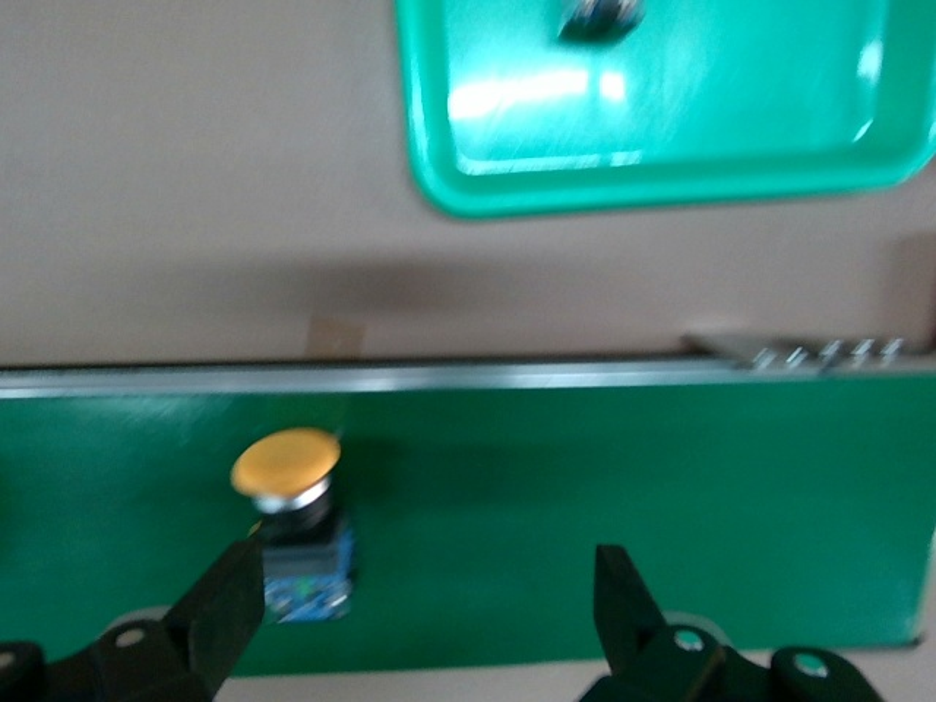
The displacement from the fingertips to the green tray seen at [729, 98] in the end-effector frame is 13.9 cm to the right, 17.1 cm up and 13.3 cm forward.
The displacement from the fingertips to the yellow-capped button in the end-effector frame is 6.2 cm to the left, 0.9 cm up and 6.4 cm forward.
